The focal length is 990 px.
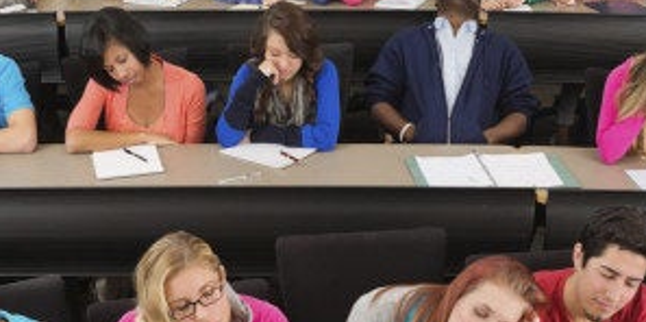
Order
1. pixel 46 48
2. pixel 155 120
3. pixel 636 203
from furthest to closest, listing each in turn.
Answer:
pixel 46 48 → pixel 155 120 → pixel 636 203

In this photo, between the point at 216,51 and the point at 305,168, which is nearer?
the point at 305,168

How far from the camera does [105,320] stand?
8.28ft

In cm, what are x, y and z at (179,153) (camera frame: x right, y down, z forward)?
(-52, -3, 366)

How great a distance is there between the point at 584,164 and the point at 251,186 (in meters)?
1.19

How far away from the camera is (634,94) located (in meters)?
3.43

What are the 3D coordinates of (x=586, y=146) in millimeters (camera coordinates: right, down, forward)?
(1033, -56, 3869)

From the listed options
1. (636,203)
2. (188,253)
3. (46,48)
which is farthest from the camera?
(46,48)

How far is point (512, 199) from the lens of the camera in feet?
10.3

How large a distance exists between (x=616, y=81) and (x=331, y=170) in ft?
3.57

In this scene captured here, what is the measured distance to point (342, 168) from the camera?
11.6ft

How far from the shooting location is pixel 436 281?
112 inches

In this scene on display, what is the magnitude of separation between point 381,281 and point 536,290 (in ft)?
2.10

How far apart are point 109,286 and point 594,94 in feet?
6.67

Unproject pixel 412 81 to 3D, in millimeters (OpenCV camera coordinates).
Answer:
(379, -335, 4219)

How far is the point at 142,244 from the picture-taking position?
322 centimetres

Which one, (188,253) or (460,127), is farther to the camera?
(460,127)

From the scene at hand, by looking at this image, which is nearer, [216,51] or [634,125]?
[634,125]

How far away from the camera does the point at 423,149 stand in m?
3.68

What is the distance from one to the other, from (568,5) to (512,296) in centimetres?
318

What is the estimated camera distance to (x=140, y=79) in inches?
147

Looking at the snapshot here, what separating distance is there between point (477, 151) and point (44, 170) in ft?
5.08

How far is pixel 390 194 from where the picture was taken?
3131 mm
